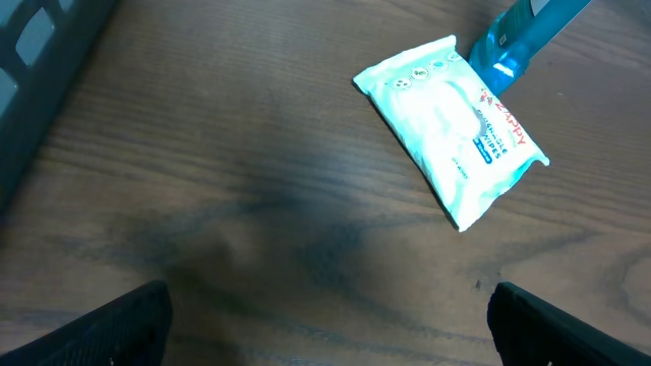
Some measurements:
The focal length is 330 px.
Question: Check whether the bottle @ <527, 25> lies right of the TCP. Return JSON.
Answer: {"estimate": true}

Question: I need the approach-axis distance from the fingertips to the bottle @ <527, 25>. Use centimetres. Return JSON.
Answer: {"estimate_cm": 17.2}

